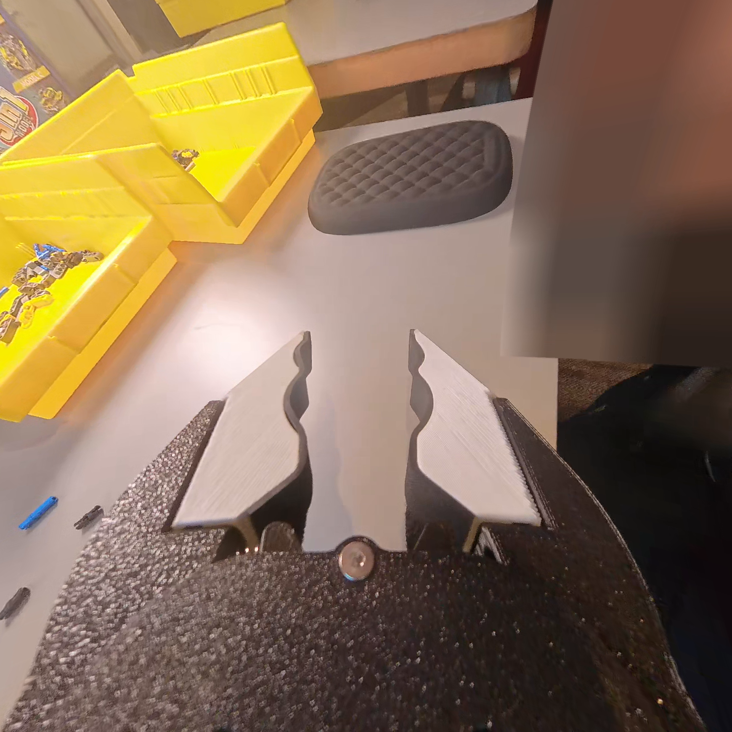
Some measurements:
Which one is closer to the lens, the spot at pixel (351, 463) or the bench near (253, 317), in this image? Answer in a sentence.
In the depth comparison of the spot at pixel (351, 463) and the bench near (253, 317), the closer one is the spot at pixel (351, 463).
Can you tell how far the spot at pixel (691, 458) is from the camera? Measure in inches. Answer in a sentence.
From the viewpoint of this photo, the spot at pixel (691, 458) is 7.5 inches away.
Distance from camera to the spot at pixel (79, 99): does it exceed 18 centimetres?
Yes.
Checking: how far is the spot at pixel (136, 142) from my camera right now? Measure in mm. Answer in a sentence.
From where the picture was taken, the spot at pixel (136, 142) is about 439 millimetres away.
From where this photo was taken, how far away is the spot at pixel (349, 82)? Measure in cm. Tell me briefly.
The depth of the spot at pixel (349, 82) is 34.8 centimetres.
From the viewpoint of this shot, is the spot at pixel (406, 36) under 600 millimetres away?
Yes.
